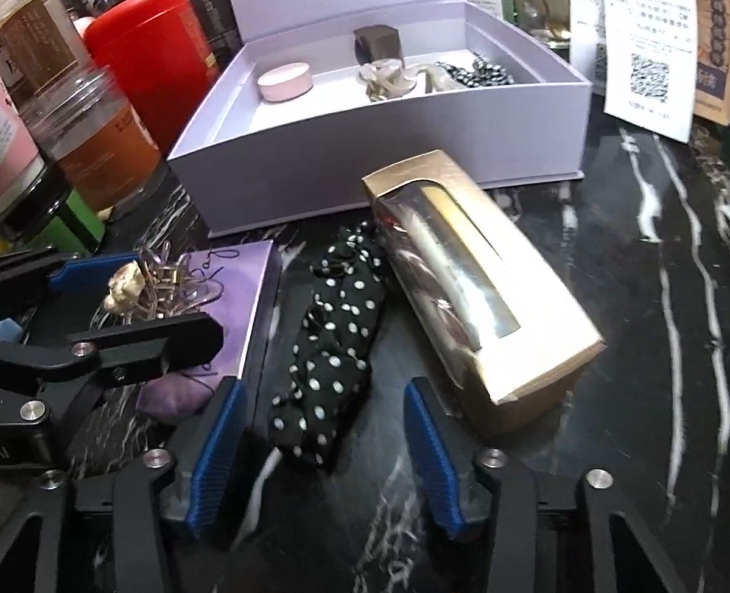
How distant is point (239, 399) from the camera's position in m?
0.109

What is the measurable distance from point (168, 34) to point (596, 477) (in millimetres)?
353

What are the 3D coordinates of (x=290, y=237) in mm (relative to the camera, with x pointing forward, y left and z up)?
(195, 40, 31)

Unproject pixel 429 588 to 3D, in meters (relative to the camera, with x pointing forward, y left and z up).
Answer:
(0.092, -0.023, -0.093)

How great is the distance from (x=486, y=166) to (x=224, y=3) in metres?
0.316

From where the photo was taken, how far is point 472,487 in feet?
0.236

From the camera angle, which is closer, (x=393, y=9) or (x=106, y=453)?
(x=106, y=453)

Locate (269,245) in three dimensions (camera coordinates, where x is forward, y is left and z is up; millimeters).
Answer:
(171, 45, 24)

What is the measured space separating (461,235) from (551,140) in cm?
10.0

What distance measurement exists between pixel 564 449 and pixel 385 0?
14.35 inches

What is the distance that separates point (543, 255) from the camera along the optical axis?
0.517 feet

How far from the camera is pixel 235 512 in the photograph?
116 mm

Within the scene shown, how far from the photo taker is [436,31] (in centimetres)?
29.0

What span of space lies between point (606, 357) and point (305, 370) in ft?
0.377

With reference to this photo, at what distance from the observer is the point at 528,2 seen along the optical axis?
11.65 inches

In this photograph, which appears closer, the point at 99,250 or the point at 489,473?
the point at 489,473

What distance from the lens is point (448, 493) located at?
0.235 ft

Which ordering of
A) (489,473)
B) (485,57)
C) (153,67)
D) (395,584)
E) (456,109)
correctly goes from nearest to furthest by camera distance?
(489,473)
(395,584)
(456,109)
(153,67)
(485,57)

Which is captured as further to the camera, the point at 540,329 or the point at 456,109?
the point at 456,109

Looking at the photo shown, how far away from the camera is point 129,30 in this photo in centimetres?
19.0

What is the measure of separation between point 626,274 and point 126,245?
0.998ft

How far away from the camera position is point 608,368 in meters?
0.122

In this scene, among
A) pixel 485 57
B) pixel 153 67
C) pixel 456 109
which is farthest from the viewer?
pixel 485 57
